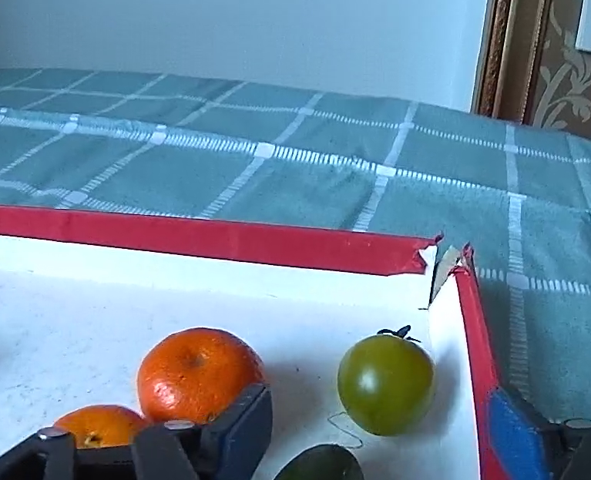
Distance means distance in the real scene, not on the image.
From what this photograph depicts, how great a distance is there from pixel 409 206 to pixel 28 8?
2.335 feet

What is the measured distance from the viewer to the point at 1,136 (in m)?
0.449

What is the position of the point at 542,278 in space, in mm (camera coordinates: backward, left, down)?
(-290, -132, 20)

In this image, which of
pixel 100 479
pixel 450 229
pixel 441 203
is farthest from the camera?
pixel 441 203

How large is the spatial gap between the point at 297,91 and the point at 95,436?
0.455 m

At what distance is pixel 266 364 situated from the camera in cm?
22.7

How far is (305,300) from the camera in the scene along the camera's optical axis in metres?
0.259

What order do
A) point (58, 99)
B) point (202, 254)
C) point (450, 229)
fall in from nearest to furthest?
point (202, 254) < point (450, 229) < point (58, 99)

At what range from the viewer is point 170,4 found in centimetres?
75.6

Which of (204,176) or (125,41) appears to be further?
(125,41)

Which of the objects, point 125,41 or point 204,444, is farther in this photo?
point 125,41

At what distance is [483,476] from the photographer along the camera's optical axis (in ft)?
0.507

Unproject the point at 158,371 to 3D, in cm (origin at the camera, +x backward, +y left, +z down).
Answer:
(-18.2, 4.6, 4.2)

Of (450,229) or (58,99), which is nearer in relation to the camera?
(450,229)

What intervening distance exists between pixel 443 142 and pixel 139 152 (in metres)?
0.239

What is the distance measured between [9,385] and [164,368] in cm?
8.0

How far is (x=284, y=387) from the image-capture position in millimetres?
217

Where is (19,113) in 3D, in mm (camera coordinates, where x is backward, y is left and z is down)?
(-484, 259, -116)

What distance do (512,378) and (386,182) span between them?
189 millimetres

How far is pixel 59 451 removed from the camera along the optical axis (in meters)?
0.084

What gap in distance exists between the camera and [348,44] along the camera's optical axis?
30.45 inches

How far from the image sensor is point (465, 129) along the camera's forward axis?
1.583 ft

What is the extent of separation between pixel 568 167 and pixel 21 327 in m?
0.405
